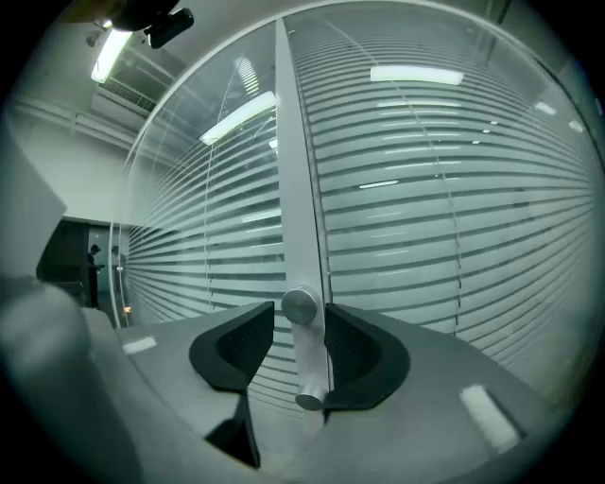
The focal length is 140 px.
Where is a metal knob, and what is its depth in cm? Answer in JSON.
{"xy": [300, 306], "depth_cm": 10.5}
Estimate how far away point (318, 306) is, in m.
0.105
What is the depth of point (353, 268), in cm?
14.7
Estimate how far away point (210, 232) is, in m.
0.213
